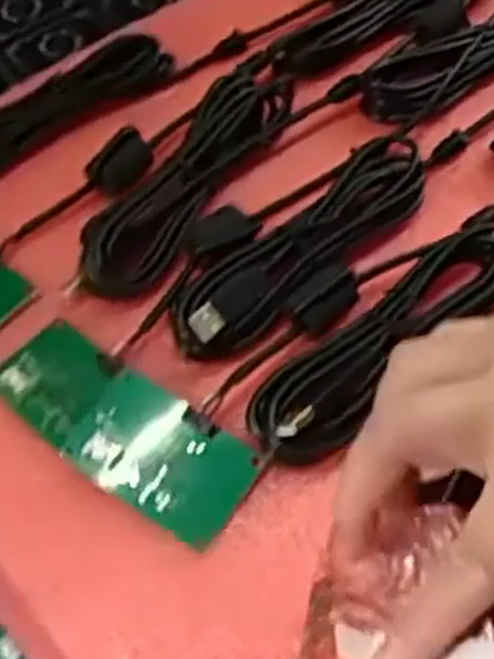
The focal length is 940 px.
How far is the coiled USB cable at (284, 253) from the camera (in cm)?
42.4
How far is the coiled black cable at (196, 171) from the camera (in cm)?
45.0
